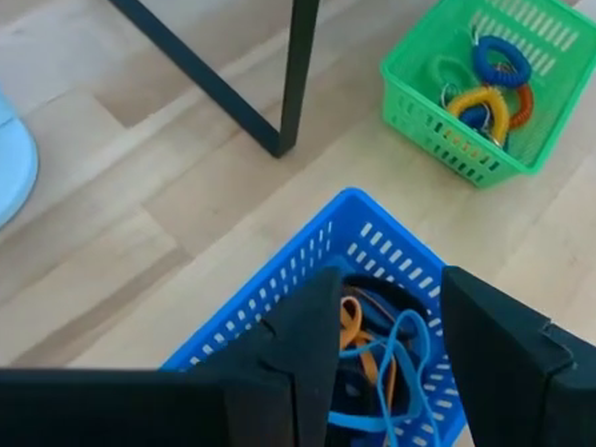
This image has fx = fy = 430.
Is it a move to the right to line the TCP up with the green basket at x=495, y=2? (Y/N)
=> Y
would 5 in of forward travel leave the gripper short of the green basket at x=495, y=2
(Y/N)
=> Y
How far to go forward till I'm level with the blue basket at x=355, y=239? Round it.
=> 13 cm
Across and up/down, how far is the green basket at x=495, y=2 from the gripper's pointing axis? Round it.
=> 10 cm to the right / 9 cm up
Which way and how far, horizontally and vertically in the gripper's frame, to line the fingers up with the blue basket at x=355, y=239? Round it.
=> 1 cm to the left / 4 cm down
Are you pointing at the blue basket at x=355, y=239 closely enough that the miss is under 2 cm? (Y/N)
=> N
